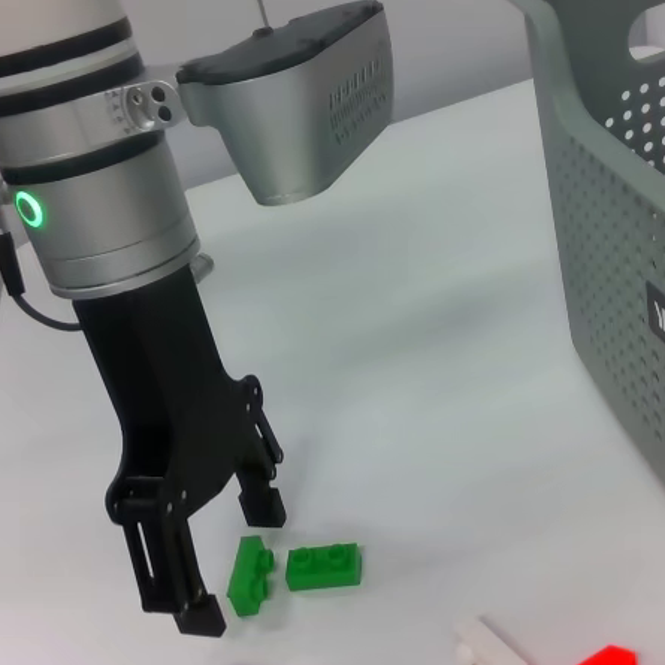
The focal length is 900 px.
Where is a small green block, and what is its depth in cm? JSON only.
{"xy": [250, 573], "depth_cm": 38.9}
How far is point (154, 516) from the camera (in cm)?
32.5
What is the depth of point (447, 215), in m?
0.629
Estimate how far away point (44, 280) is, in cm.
70.6
